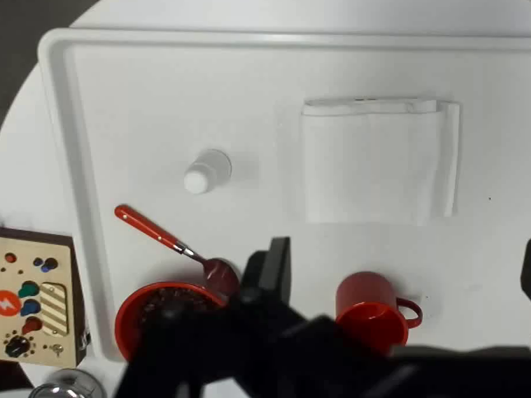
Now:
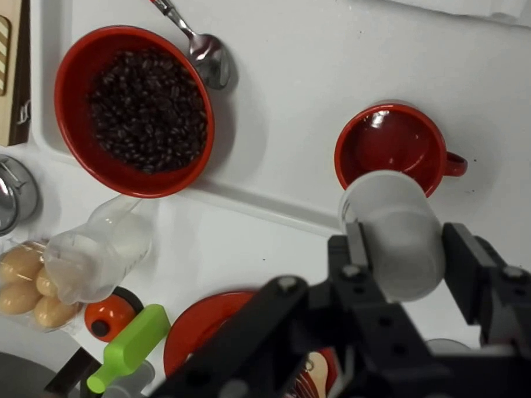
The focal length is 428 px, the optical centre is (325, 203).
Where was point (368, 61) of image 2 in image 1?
[335, 252]
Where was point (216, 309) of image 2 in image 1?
out of view
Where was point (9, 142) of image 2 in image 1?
[76, 364]
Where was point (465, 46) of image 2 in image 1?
[399, 231]
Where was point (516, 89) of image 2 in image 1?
[440, 249]
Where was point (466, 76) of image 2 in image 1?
[405, 248]
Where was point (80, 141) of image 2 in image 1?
hidden
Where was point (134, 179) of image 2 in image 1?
hidden
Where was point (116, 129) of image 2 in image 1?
hidden
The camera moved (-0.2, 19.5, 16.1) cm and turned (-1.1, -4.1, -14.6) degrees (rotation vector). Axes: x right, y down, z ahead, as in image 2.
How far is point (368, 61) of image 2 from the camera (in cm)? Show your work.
In image 1: (335, 252)
Lens distortion: small
Corrected for the turn = (335, 252) rotated by (1.1, 4.1, 14.6) degrees = (354, 249)
Shift in y = 249 - 61 = 188 px
Pixels from centre = 249 - 203 = 46 px
Depth = (focal length · move down - pixels from centre · move ahead) / shift = (428 · 19.5 - 46 · 16.1) / 188 = (8346 - 740.6) / 188 = 7605.4 / 188 = 40.5 cm
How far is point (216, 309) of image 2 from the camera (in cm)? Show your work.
In image 1: out of view, so can't triangulate
Depth by eye ≈ 52.6 cm
